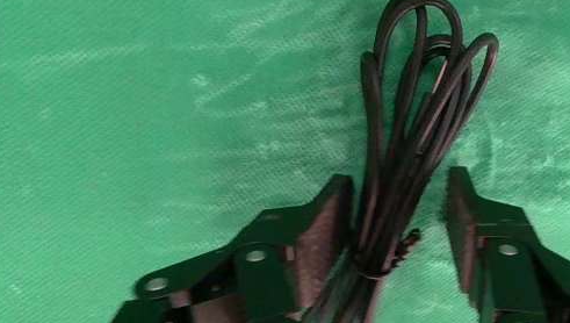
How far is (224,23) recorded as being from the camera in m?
0.15

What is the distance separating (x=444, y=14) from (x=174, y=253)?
11.2cm

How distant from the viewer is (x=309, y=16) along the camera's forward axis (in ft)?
0.49

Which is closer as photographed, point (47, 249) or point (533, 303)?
point (533, 303)

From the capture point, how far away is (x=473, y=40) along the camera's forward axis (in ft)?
0.49

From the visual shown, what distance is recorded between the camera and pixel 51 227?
0.17 m

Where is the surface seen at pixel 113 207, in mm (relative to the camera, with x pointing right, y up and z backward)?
(-51, -14, -164)

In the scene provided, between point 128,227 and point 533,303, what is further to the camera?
point 128,227

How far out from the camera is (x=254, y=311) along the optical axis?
98 mm

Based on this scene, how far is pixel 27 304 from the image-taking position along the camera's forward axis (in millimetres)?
171

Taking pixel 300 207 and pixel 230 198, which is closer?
pixel 300 207

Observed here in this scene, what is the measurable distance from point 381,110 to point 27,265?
0.389 feet

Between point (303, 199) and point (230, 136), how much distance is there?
30mm

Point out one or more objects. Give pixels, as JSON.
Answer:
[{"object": "thinner looped cable", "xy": [420, 119]}]

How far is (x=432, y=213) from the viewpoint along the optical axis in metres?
0.16

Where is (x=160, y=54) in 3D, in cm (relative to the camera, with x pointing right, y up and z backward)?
(-3.5, 3.1, -15.4)

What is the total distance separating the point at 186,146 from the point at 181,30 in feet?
0.11

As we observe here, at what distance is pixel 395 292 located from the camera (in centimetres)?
16.8
